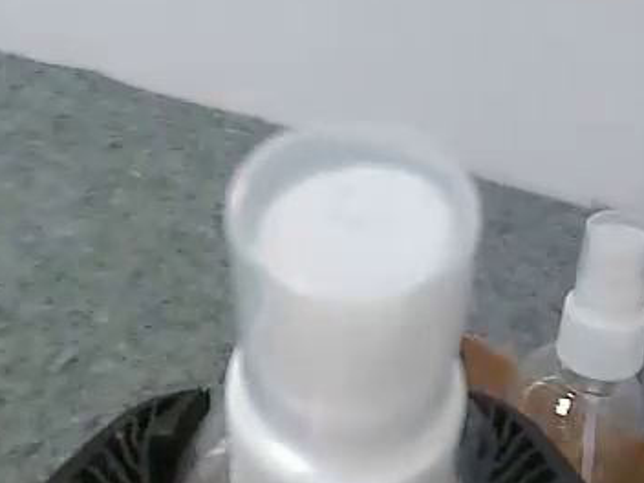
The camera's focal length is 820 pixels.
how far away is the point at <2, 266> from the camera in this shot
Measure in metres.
Roughly 0.392 m from the viewpoint.
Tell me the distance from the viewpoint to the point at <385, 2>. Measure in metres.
Its depth is about 0.424 m.
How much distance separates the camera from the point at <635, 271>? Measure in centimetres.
It's roughly 21.9 cm from the lens.
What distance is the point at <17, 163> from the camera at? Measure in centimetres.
About 44.1 cm.
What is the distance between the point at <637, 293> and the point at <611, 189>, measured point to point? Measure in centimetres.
Around 23.6 cm.
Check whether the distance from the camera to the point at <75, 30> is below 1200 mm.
Yes
